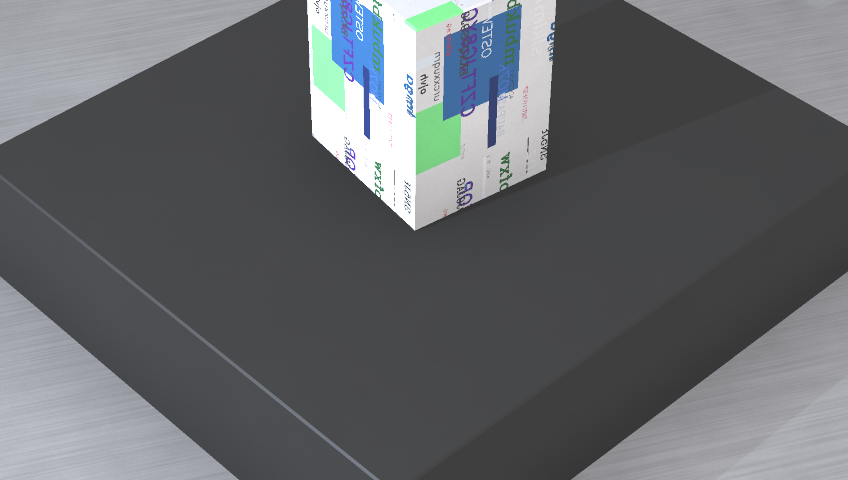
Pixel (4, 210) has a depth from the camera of 760mm.
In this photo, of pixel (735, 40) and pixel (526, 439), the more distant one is pixel (735, 40).
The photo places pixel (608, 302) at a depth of 699mm.
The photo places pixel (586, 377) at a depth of 686mm.
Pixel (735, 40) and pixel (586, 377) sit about 284mm from each other.
